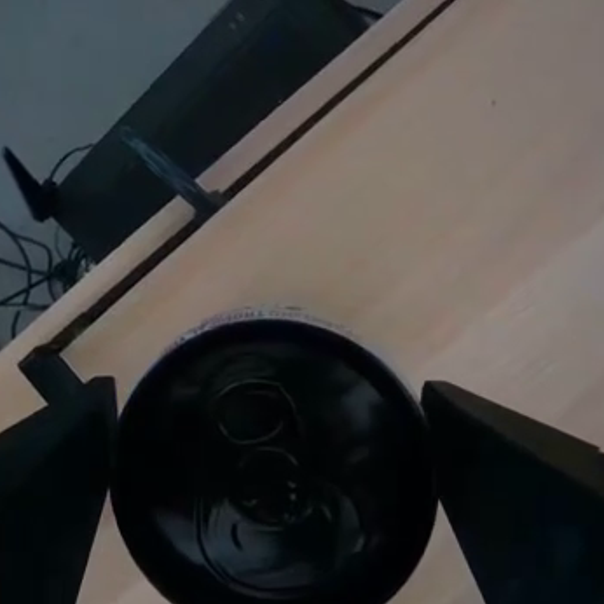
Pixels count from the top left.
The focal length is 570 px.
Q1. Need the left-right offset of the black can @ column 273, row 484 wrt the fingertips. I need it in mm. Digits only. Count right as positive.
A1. -4

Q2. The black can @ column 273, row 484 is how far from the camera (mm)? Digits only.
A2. 91

